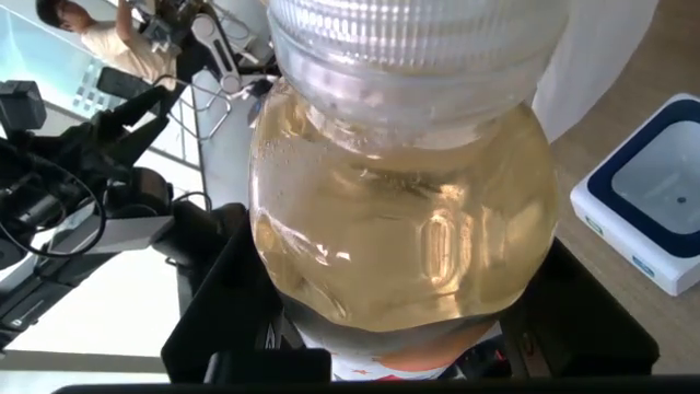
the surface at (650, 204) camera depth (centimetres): 25.3
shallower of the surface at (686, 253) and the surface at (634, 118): surface at (686, 253)
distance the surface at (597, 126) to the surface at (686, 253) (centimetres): 17.1
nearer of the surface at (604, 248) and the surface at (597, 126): surface at (604, 248)
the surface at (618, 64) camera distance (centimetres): 32.6
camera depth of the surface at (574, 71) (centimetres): 28.8
